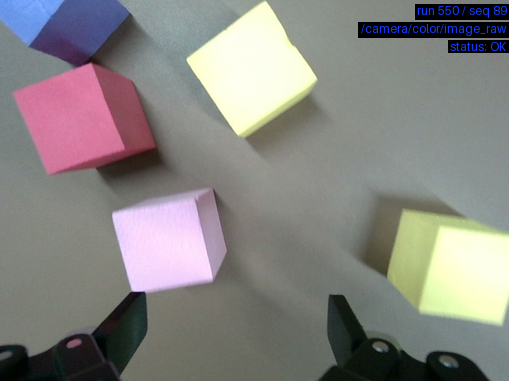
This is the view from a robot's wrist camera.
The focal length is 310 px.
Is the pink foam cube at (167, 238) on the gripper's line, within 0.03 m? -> nope
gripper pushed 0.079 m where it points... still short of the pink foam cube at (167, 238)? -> nope
